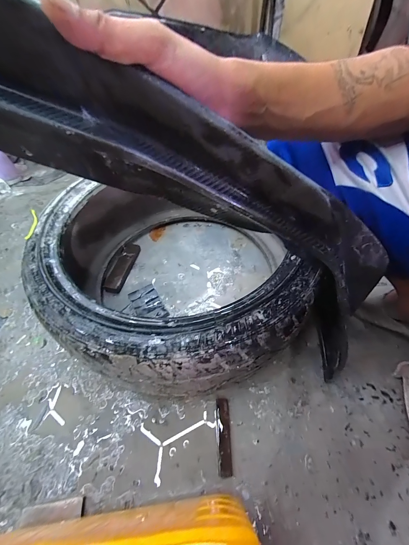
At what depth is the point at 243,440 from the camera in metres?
0.434

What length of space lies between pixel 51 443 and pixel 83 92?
22.19 inches

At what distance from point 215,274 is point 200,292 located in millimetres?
70

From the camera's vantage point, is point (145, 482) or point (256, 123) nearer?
point (256, 123)

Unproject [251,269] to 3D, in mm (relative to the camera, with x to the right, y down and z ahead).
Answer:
(133, -8, 671)

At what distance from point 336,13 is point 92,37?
50.24 inches

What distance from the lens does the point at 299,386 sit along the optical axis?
1.599 feet

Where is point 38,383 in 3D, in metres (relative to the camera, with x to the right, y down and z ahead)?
(-0.353, 0.237, 0.502)

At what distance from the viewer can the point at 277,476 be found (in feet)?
1.332

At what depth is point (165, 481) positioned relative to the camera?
0.400 m

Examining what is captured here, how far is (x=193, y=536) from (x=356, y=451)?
0.360 metres

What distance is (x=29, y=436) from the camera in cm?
44.9

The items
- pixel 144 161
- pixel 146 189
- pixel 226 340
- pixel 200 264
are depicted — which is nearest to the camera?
pixel 144 161

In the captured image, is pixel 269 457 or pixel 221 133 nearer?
pixel 221 133

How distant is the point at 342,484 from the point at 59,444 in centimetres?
50.5

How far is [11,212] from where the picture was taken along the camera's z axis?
2.988 ft

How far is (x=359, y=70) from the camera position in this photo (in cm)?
22.4

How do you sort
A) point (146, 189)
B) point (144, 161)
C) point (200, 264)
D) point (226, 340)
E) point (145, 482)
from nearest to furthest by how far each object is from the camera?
point (144, 161) → point (146, 189) → point (226, 340) → point (145, 482) → point (200, 264)

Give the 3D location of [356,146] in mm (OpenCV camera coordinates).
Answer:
(187, -155, 290)

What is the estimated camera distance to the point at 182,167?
22.6 cm

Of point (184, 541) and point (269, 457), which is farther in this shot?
point (269, 457)

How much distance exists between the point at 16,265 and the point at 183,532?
2.625 ft

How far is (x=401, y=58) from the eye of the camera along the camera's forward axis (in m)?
0.228
